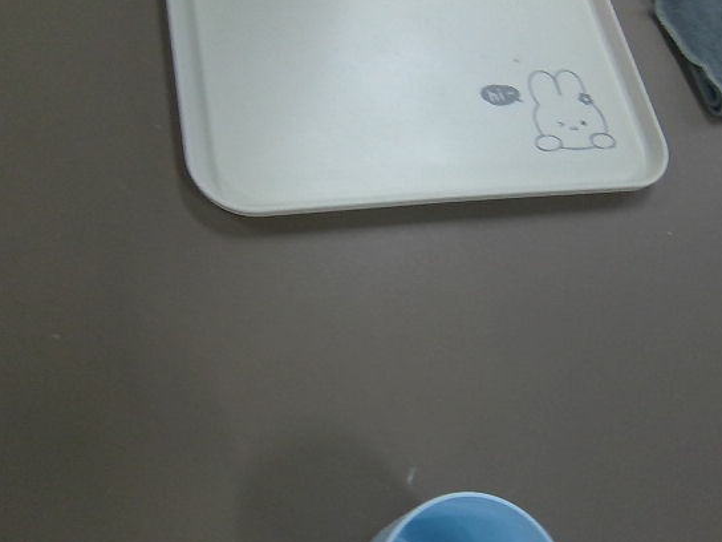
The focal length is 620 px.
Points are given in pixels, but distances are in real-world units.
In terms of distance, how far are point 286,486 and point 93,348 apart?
0.12 metres

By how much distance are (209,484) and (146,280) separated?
0.11m

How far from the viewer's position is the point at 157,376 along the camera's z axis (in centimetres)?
31.3

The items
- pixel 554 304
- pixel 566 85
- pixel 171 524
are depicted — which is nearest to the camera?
pixel 171 524

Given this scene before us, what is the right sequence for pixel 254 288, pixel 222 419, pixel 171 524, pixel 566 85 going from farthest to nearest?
pixel 566 85 → pixel 254 288 → pixel 222 419 → pixel 171 524

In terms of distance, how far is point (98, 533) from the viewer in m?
0.28

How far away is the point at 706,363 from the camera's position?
36.5cm

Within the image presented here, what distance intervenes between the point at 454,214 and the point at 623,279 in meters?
0.11

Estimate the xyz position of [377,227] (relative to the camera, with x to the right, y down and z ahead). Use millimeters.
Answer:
(10, -25, 363)

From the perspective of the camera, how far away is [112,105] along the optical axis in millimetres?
364

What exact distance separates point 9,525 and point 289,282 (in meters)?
0.17

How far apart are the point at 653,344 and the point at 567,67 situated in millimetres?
200

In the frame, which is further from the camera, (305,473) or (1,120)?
(1,120)

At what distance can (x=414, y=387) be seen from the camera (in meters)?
0.33

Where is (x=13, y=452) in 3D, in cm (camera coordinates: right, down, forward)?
(-16.2, 8.5, 29.1)

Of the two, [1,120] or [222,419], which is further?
[1,120]

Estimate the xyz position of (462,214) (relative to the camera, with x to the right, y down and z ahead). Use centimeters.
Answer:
(6.2, -3.4, 37.5)

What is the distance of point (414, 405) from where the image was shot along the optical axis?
32.8 centimetres

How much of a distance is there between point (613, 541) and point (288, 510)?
172 millimetres

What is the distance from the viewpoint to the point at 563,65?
1.411 feet

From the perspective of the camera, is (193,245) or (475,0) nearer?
(193,245)

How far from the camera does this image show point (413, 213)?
37.0cm

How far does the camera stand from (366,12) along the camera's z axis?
1.372ft
